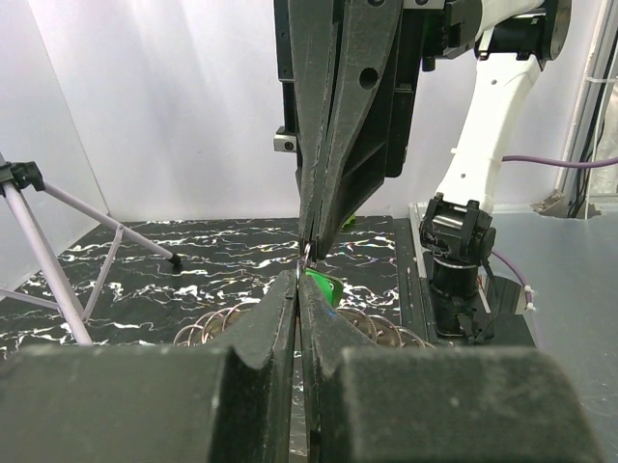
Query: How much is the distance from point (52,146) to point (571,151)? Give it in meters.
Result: Approx. 1.036 meters.
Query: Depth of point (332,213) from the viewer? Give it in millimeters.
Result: Approx. 167 millimeters.
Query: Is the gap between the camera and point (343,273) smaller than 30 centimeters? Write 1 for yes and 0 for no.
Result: 0
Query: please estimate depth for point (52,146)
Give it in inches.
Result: Approx. 31.5 inches.
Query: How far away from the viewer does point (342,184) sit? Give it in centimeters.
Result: Approx. 17.3 centimeters.
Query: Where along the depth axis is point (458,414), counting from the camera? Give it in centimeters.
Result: Approx. 3.0 centimeters.
